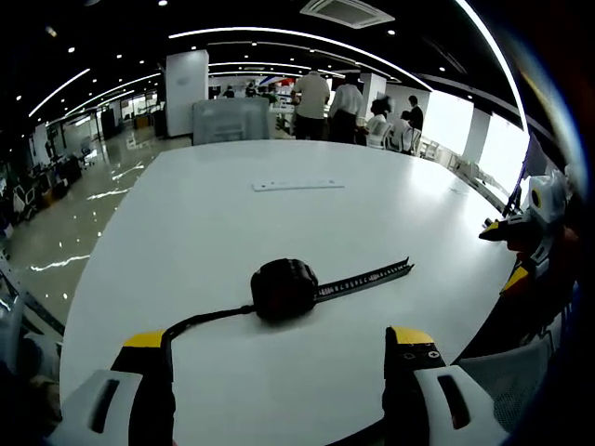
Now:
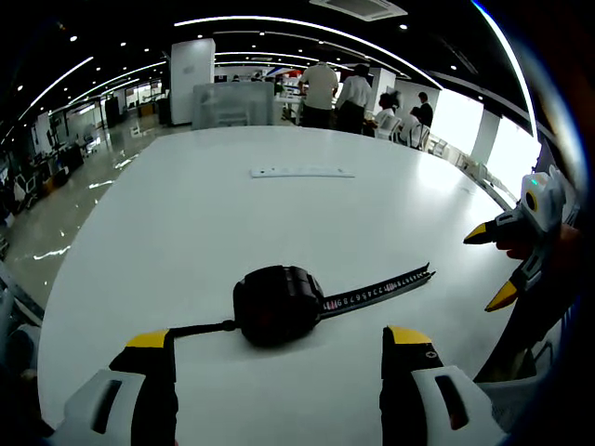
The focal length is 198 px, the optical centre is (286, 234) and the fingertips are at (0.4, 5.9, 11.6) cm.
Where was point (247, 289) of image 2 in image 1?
[262, 277]
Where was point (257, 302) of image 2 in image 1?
[270, 286]
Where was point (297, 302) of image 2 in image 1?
[299, 284]
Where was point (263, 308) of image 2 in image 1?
[275, 289]
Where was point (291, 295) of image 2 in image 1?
[295, 278]
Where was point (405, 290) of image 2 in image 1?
[387, 280]
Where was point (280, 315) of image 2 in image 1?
[287, 295]
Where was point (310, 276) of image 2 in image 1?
[307, 266]
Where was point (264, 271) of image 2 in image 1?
[274, 263]
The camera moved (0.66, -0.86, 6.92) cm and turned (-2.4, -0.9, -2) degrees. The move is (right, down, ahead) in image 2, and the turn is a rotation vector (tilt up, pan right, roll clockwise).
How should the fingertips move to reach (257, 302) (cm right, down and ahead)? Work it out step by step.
In image 1: (270, 286)
Lens distortion: too large to triangulate
Depth ≈ 16.1 cm
Right of the camera ≈ -2.5 cm
Down from the camera ≈ 5.8 cm
From the fingertips = (right, down, depth) - fingertips = (-2.5, 5.8, 16.1) - (0.4, 5.9, 11.6) = (-2.9, -0.1, 4.5) cm
If I closed now, would that point be between the fingertips? no
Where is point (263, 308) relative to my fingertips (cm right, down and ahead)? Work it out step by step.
In image 1: (275, 289)
Lens distortion: too large to triangulate
Depth ≈ 16.1 cm
Right of the camera ≈ -1.9 cm
Down from the camera ≈ 6.3 cm
From the fingertips = (right, down, depth) - fingertips = (-1.9, 6.3, 16.1) - (0.4, 5.9, 11.6) = (-2.3, 0.4, 4.5) cm
If I closed now, would that point be between the fingertips? no
